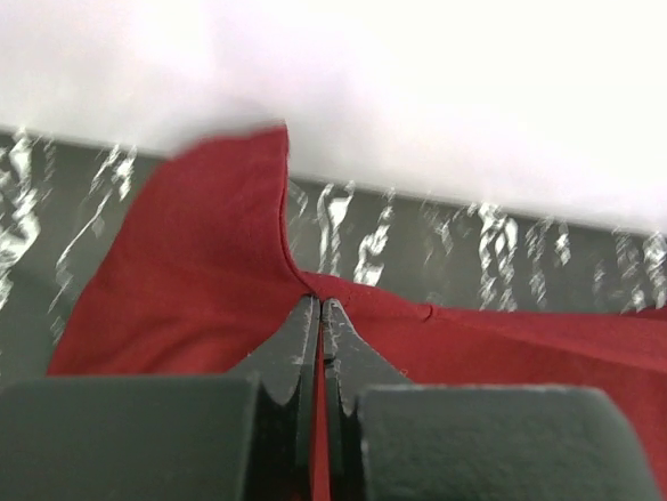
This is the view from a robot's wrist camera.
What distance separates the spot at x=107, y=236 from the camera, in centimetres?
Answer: Approx. 31.0 cm
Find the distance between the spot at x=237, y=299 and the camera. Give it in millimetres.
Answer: Approx. 274 mm
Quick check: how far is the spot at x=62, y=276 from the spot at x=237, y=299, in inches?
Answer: Approx. 4.9 in
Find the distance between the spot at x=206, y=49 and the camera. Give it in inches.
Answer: Approx. 8.6 in
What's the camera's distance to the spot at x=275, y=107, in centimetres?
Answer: Approx. 26.7 cm
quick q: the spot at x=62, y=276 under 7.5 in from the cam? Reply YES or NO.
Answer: NO
